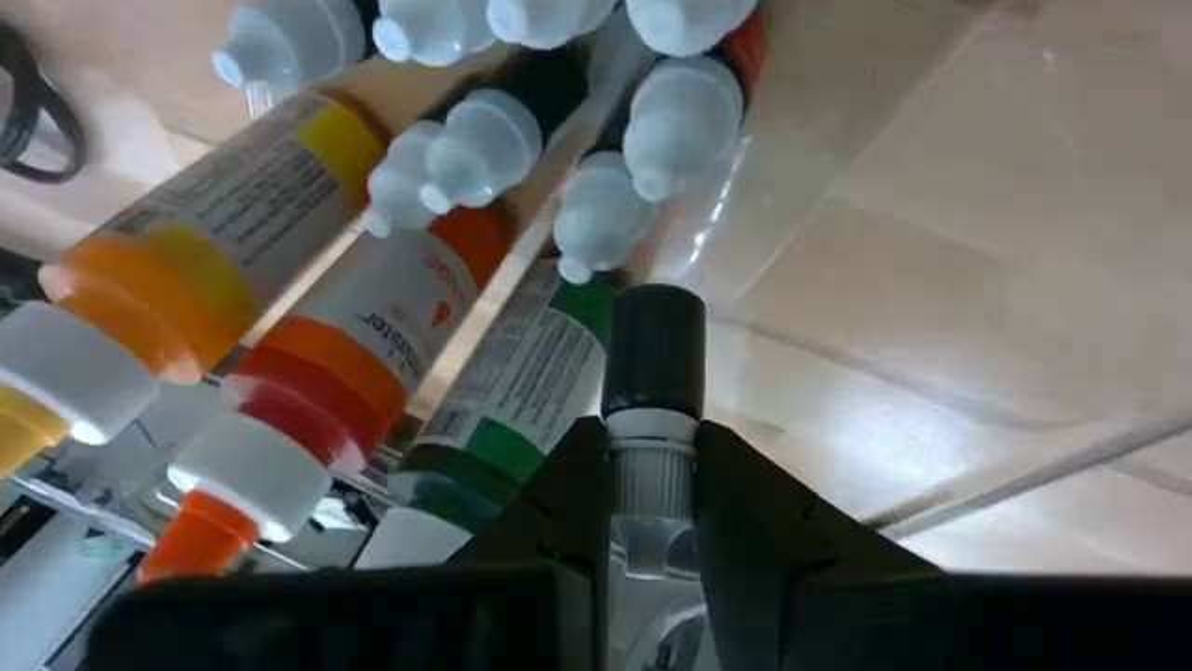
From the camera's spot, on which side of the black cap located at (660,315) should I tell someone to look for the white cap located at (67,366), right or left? left
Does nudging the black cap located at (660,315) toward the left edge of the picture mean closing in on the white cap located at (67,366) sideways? yes
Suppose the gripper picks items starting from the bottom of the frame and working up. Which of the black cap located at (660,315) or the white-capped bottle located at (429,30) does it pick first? the black cap
